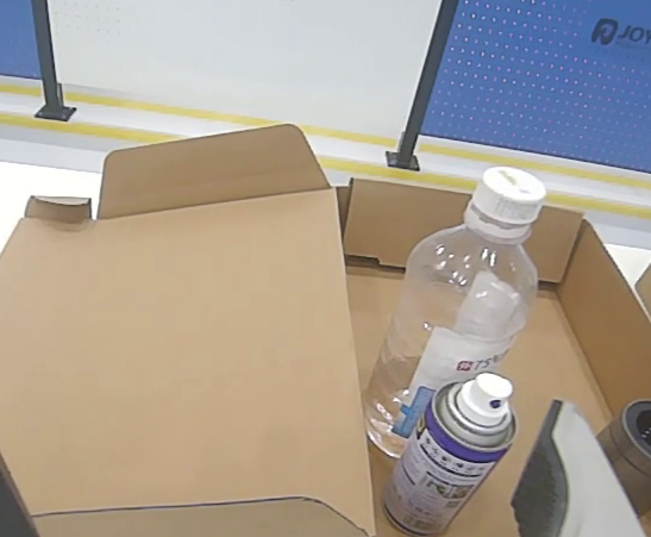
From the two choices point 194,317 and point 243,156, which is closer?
point 194,317

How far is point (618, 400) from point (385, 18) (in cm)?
207.2

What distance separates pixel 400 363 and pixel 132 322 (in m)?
0.181

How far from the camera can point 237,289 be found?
1.289ft

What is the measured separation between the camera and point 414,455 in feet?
0.954

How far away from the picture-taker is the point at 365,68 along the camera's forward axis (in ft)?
7.716

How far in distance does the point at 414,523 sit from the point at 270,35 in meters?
2.216

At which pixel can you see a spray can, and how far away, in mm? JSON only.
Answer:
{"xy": [454, 460], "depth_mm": 272}

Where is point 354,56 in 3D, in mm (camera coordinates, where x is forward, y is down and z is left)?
(2325, -788, -101)

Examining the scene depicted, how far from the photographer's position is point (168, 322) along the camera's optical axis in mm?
371

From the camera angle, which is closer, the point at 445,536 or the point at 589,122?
the point at 445,536

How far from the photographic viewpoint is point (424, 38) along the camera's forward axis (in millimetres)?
2297

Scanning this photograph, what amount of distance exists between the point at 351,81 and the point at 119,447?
7.385ft

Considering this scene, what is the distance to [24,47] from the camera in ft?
7.373

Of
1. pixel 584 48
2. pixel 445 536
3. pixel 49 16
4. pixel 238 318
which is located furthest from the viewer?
pixel 584 48

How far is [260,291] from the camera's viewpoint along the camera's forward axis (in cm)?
38.9

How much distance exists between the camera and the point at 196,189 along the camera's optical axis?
1.578 ft

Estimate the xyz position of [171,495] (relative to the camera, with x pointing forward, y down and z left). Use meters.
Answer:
(0.266, 0.113, 0.076)

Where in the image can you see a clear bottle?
[459, 305]
